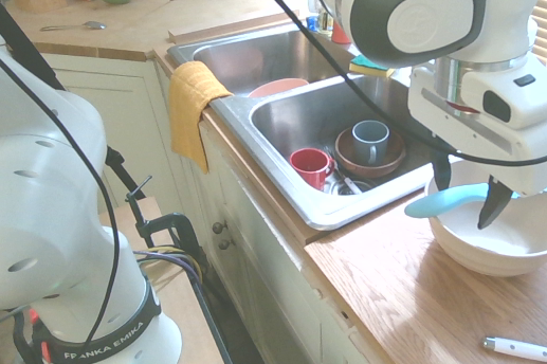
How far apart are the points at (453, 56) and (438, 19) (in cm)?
7.5
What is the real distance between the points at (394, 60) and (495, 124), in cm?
12.1
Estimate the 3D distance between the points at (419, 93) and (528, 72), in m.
0.146
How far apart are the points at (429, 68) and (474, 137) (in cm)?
9.7
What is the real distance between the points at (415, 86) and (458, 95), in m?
0.112
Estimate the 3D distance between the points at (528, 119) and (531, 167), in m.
0.049
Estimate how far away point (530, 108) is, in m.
0.351
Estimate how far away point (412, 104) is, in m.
0.528
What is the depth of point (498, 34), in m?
0.357
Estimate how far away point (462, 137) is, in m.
0.454
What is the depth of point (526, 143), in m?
0.364
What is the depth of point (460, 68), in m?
0.382
